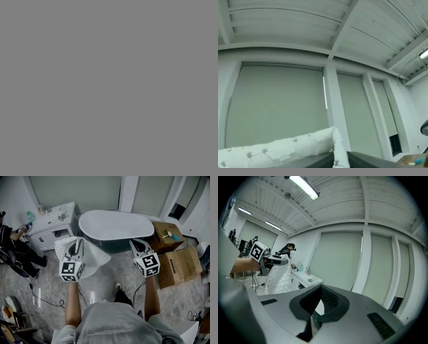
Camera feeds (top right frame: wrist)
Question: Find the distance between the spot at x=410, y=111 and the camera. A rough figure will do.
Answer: 1.9 meters

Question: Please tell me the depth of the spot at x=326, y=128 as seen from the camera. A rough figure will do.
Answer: 1.3 meters

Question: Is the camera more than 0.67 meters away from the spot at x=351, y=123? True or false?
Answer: true

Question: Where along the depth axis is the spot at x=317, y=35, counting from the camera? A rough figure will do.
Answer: 1.6 meters

